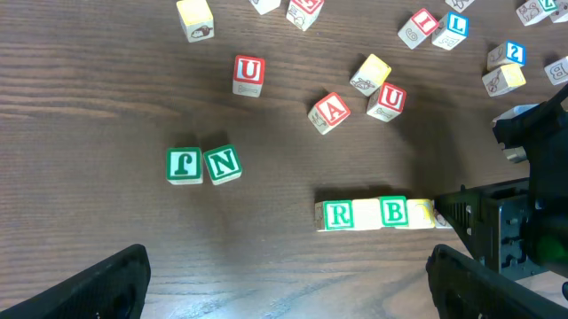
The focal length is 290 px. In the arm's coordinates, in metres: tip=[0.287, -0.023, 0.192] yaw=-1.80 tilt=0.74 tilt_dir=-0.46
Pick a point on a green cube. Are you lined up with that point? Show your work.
Green cube: at (184, 163)
Where the gripper would land if lowered vertically: (243, 244)
Error right in the picture ≈ -0.059 m
Error up in the picture ≈ 0.072 m
Picture right, in the arm's axes = (cos(yaw), sin(yaw)) = (cos(-1.80), sin(-1.80)) = (-0.227, -0.974)
Picture up, in the arm's axes = (-sin(yaw), cos(yaw)) = (0.974, -0.227)
Move = error right × picture right + error up × picture up = -0.059 × (-0.227, -0.974) + 0.072 × (0.974, -0.227) = (0.084, 0.041) m
Goal = tip + move = (0.287, -0.023) + (0.084, 0.041) = (0.371, 0.018) m
Distance to move = √(0.084² + 0.041²) = 0.093 m
Lined up (within 0.02 m)? 0.093 ≥ 0.02, so no
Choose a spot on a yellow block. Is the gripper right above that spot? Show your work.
Yellow block: at (375, 69)
Where the gripper would land if lowered vertically: (243, 244)
Error right in the picture ≈ 0.135 m
Error up in the picture ≈ 0.190 m
Picture right, in the arm's axes = (cos(yaw), sin(yaw)) = (cos(-1.80), sin(-1.80)) = (-0.227, -0.974)
Picture up, in the arm's axes = (-sin(yaw), cos(yaw)) = (0.974, -0.227)
Move = error right × picture right + error up × picture up = 0.135 × (-0.227, -0.974) + 0.190 × (0.974, -0.227) = (0.154, -0.175) m
Goal = tip + move = (0.287, -0.023) + (0.154, -0.175) = (0.441, -0.198) m
Distance to move = √(0.154² + (-0.175)²) = 0.233 m
Lined up (within 0.02 m)? 0.233 ≥ 0.02, so no
